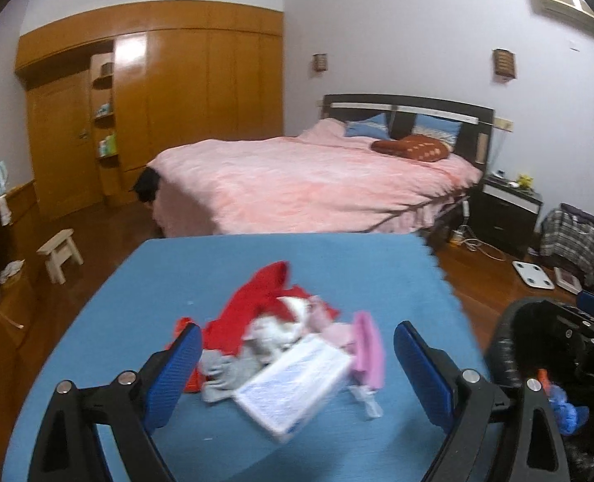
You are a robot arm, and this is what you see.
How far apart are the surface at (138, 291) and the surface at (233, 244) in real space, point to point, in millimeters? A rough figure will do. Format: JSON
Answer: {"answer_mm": 200}
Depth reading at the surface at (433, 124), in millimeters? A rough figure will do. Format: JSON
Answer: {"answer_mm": 1736}
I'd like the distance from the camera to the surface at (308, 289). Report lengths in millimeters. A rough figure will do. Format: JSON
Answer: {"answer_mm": 355}
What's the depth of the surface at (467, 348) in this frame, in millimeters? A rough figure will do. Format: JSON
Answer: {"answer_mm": 238}
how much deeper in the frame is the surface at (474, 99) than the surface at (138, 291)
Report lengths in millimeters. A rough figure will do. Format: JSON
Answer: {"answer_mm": 1129}
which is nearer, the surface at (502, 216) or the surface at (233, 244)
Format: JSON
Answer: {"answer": "surface at (233, 244)"}
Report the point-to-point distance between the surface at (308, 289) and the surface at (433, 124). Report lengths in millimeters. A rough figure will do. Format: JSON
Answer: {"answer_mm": 2065}
